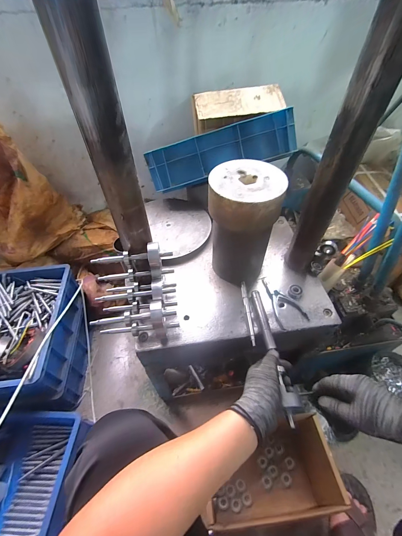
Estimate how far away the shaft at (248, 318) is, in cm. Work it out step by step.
Edge pixels: (242, 282), (255, 346)
Real span parallel to the image plane ≈ 14.7 cm
Span in the image = √((255 - 242)² + (346 - 282)²) = 65 px
Focal length ≈ 250 px
Distance = focal length × real span / span in the image = 250 × 14.7 / 65 = 56.5 cm
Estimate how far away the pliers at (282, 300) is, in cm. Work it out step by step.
Edge pixels: (264, 277), (284, 330)
Real span parallel to the image plane ≈ 13.6 cm
Span in the image = √((284 - 264)² + (330 - 277)²) = 57 px
Distance = focal length × real span / span in the image = 250 × 13.6 / 57 = 59.6 cm
